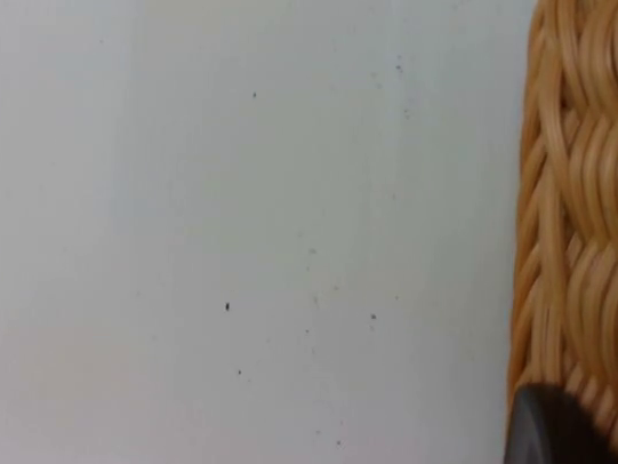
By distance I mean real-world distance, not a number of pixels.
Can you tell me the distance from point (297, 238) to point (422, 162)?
0.122ft

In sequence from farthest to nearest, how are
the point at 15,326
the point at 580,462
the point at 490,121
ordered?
the point at 490,121, the point at 15,326, the point at 580,462

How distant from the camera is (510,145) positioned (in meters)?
0.180

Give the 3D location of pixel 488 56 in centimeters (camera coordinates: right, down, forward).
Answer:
(4.6, -4.5, 17.7)

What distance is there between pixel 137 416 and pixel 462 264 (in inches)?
3.34

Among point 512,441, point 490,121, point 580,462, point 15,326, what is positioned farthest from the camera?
point 490,121

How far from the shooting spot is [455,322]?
17.6 centimetres

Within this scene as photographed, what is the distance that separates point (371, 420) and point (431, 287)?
3.6 centimetres

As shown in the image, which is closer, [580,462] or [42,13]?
[580,462]

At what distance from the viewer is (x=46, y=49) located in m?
0.143

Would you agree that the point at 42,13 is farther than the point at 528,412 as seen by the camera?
Yes

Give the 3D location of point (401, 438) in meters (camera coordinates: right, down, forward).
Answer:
(0.023, 0.051, 0.174)

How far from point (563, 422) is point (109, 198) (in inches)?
3.85

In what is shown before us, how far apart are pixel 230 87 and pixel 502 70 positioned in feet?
0.233

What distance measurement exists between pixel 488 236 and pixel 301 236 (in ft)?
0.164

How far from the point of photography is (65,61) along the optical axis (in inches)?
5.68

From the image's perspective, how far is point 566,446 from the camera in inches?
3.63

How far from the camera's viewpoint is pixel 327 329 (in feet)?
0.546

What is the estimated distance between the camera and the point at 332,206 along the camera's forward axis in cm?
16.6

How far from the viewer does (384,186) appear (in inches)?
6.68

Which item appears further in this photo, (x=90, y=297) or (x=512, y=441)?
(x=90, y=297)

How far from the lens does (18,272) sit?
0.142m

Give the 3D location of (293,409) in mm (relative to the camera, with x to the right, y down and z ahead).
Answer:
(-4, 42, 165)
